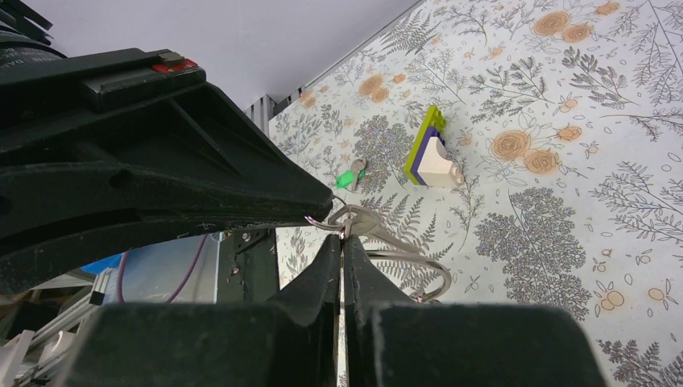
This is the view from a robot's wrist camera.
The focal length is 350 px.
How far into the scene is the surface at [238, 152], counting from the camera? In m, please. 0.156 m
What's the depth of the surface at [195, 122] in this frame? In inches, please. 5.7 in
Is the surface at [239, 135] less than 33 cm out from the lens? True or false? true
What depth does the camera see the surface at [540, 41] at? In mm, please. 423 mm
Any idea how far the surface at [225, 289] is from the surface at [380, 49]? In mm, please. 482 mm
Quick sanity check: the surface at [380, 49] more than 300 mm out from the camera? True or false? true
